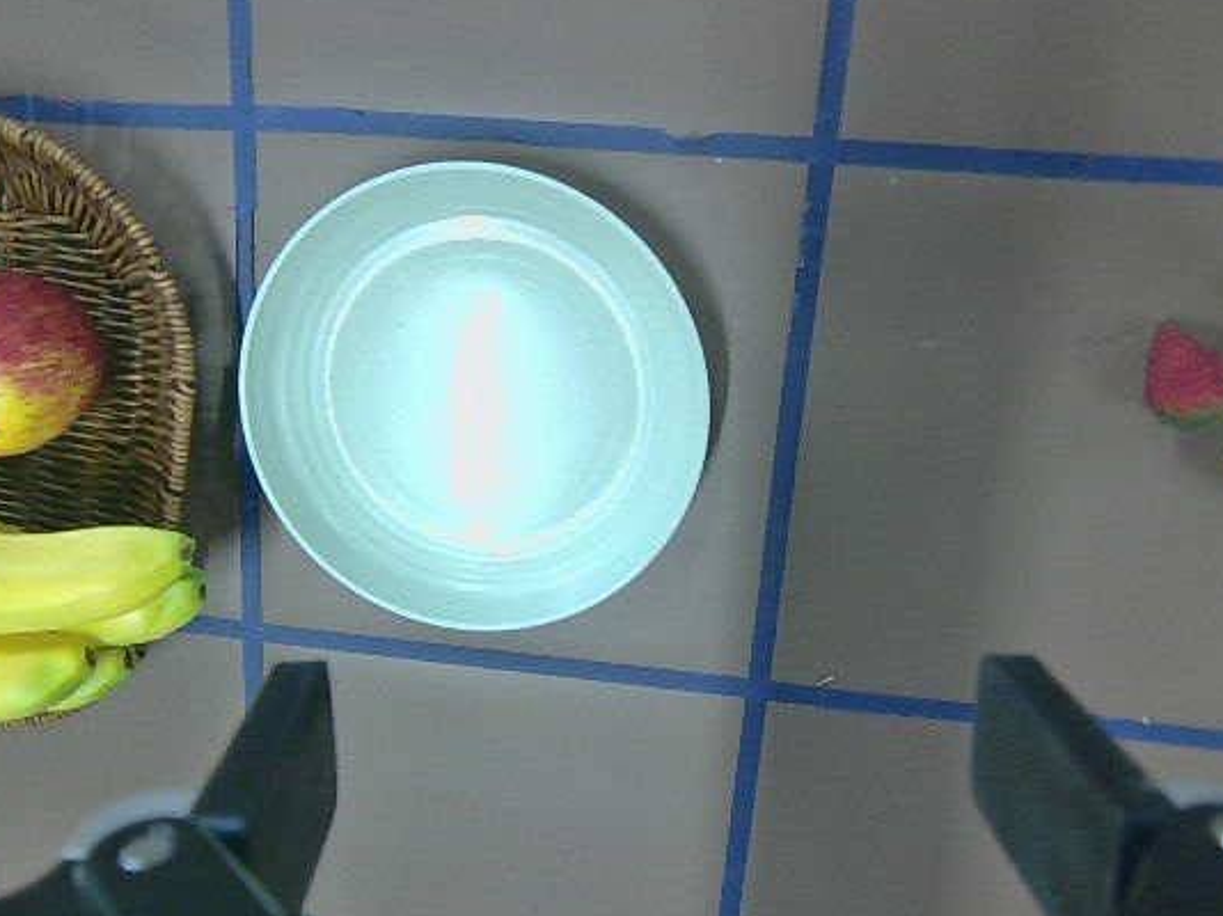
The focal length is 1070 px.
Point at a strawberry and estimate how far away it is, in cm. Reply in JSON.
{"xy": [1189, 376], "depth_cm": 40.2}
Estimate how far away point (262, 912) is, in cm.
8.4
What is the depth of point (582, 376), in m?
0.447
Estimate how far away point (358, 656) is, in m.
0.505
